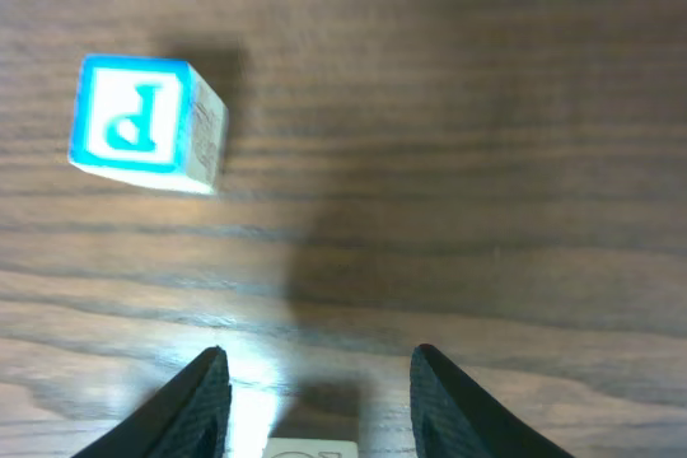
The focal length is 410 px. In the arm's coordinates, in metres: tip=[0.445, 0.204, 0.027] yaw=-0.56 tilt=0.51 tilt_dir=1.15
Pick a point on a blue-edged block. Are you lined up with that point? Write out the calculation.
Blue-edged block: pixel (149, 127)
Spot straight below the gripper: (322, 346)
Offset right in the image: about -0.043 m
Offset up in the image: about 0.061 m
Image right, in the arm's axes = (cos(yaw), sin(yaw)) = (cos(-0.56), sin(-0.56)) = (0.847, -0.531)
Image up, in the arm's axes = (-sin(yaw), cos(yaw)) = (0.531, 0.847)
Move = offset right * image right + offset up * image up = -0.043 * (0.847, -0.531) + 0.061 * (0.531, 0.847) = (-0.004, 0.074) m
Goal = tip + move = (0.445, 0.204) + (-0.004, 0.074) = (0.441, 0.278) m
Length of the move = sqrt((-0.004)^2 + 0.074^2) = 0.074 m
Lined up (within 0.02 m)? 0.074 >= 0.02, so no
